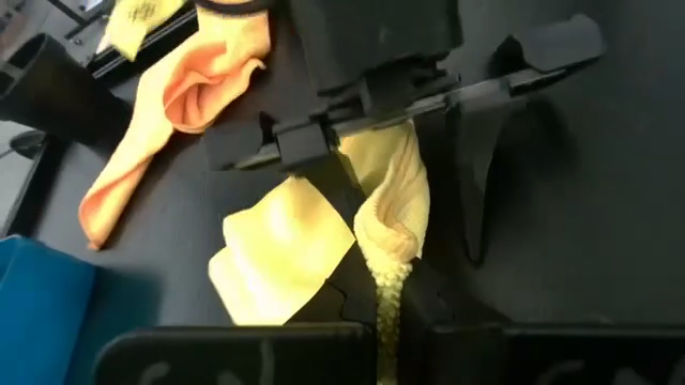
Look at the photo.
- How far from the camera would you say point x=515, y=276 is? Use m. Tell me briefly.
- The camera sees point x=515, y=276 at a depth of 0.167 m.
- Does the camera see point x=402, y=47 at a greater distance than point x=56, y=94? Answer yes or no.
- no
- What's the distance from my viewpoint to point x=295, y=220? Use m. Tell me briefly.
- The camera's distance to point x=295, y=220 comes out to 0.209 m.
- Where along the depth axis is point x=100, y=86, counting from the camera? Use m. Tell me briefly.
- Point x=100, y=86 appears at a camera distance of 0.463 m.
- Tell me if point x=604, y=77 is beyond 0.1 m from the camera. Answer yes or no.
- yes
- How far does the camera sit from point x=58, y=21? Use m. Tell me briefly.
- The distance from the camera to point x=58, y=21 is 3.874 m.
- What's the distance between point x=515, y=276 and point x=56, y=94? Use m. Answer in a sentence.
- A straight line from point x=515, y=276 to point x=56, y=94 would be 0.520 m long.
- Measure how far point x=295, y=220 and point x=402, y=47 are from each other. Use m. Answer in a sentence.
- Taking depth into account, point x=295, y=220 and point x=402, y=47 are 0.122 m apart.
